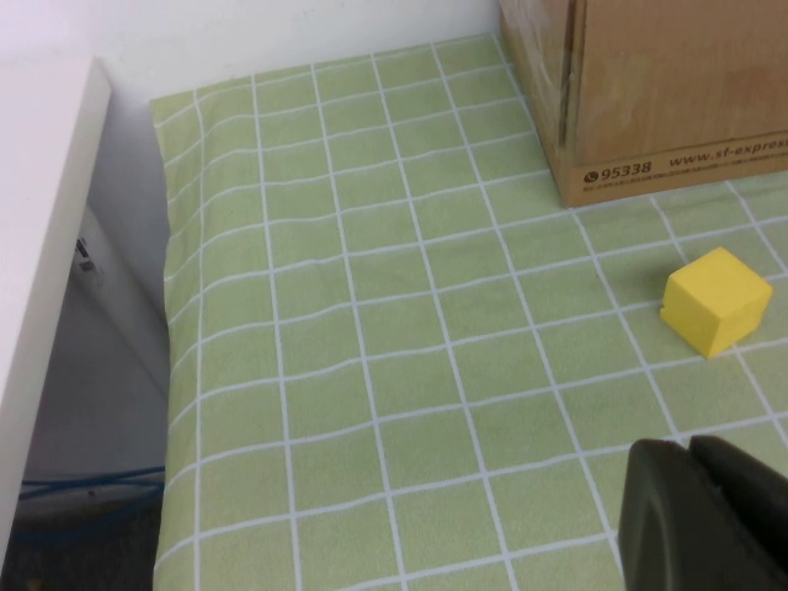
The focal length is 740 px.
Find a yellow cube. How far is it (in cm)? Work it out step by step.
Pixel: (714, 299)
Edge pixels: (679, 270), (751, 333)
Size in pixels = sqrt((751 - 679)^2 + (333 - 270)^2) = 96 px
True size: about 5.3 cm
Distance from the camera = focal length * true size / size in pixels = 740 * 5.3 / 96 = 40.9 cm
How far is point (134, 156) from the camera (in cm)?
69.1
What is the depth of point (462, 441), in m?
0.384
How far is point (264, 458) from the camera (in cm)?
39.4
